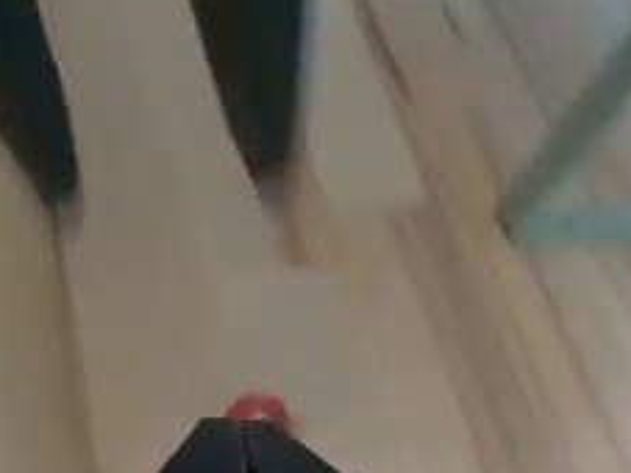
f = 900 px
Q: Between the spot at pixel (220, 441) and the spot at pixel (23, 368), how far is it? I need it in m.
A: 0.155 metres
Q: Between the spot at pixel (12, 43) and the spot at pixel (104, 107), how far is it? I need it in m.
A: 0.166 metres
Q: Between the spot at pixel (537, 95) and the spot at pixel (346, 62), how far is it? I need it in m.
A: 0.085 metres
Q: How much deeper does the spot at pixel (104, 107) sit in the image than the spot at pixel (220, 441)? I need it in m.
A: 0.209 metres
Q: Which is closer: the spot at pixel (12, 43), the spot at pixel (537, 95)?
A: the spot at pixel (12, 43)
Q: depth from camera for the spot at pixel (346, 62)
I need it in m.
A: 0.365 metres
Q: Please tell me the depth of the spot at pixel (23, 368) as seen from the camera. I need it in m.
A: 0.234 metres
Q: Can you tell how far the spot at pixel (115, 338) is from the camera? I need it in m.
A: 0.250 metres
